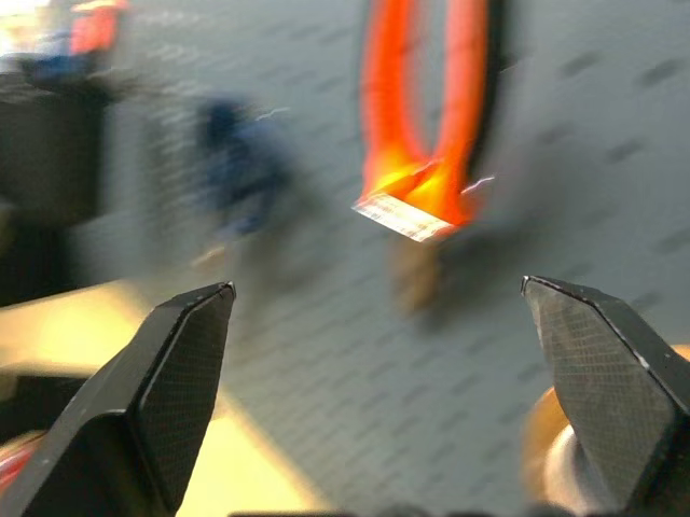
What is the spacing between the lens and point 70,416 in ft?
0.198

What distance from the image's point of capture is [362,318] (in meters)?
0.244

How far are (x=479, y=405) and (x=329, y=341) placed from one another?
99 mm

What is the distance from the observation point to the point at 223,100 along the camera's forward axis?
28.7 cm

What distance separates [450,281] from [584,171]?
0.238 feet

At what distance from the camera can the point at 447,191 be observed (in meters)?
0.154

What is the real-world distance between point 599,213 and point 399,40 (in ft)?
0.313

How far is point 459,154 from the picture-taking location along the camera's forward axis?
0.478 ft

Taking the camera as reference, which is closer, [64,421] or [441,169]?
[64,421]

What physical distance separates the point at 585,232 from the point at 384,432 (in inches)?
6.39

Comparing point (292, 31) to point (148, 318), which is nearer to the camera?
point (148, 318)

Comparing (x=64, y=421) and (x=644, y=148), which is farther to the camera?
(x=644, y=148)

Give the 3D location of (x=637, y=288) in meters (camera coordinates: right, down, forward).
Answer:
(0.106, 0.010, 0.149)

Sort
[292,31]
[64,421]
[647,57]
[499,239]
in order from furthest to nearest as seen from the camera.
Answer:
[292,31] > [499,239] > [647,57] > [64,421]

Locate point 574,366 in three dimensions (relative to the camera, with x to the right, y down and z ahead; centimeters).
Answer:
(4.8, 2.2, 8.5)

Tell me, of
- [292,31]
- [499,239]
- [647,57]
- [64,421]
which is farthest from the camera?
[292,31]

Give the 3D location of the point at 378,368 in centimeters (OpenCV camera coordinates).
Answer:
(2.3, 6.3, 24.4)

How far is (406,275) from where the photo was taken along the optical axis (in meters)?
0.201

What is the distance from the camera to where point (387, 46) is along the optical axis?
0.499 feet

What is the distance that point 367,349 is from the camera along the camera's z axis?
0.810ft

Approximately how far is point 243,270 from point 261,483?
173mm

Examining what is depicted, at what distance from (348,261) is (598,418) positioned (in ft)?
0.562

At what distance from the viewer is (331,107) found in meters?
0.225
